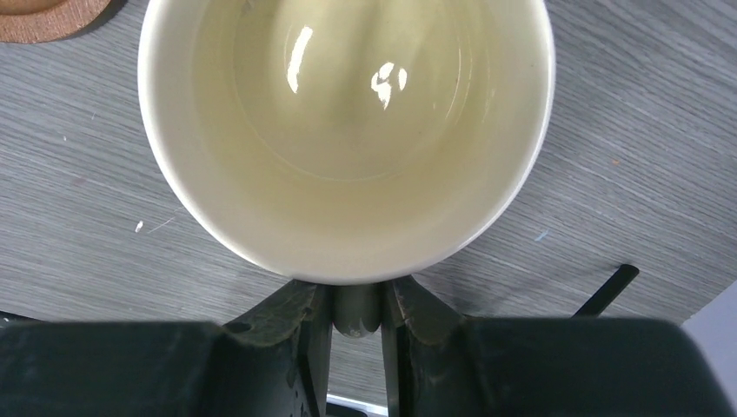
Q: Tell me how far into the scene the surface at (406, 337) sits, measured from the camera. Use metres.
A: 0.065
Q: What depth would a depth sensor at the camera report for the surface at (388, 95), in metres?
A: 0.156
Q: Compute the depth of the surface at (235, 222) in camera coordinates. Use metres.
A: 0.102
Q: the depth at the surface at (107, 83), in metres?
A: 0.165
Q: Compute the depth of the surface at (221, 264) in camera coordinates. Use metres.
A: 0.219
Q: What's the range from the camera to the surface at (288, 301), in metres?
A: 0.092
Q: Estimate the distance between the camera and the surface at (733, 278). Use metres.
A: 0.241
